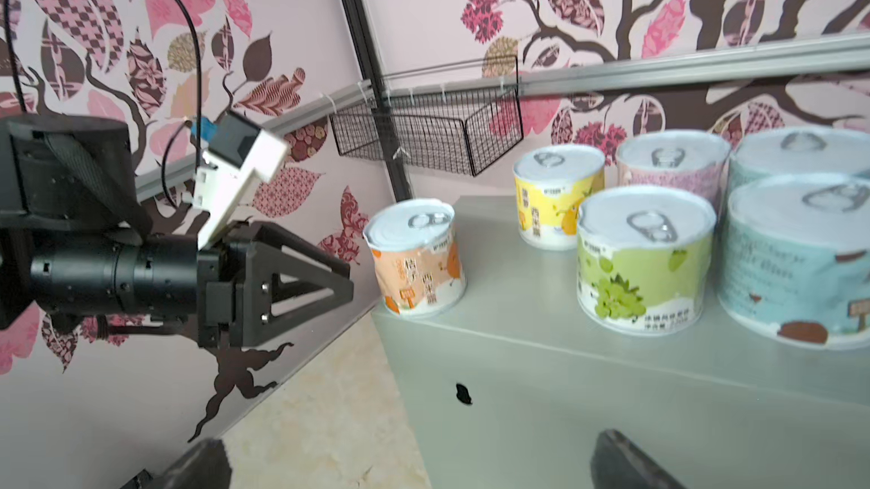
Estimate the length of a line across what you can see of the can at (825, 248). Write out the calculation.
True size ≈ 9.5 cm
Opposite edges: (813, 346), (835, 173)
Size in the image = sqrt((835 - 813)^2 + (346 - 173)^2) = 174 px
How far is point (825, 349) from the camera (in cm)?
19.9
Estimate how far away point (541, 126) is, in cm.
67.1
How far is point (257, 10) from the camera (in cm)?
69.1
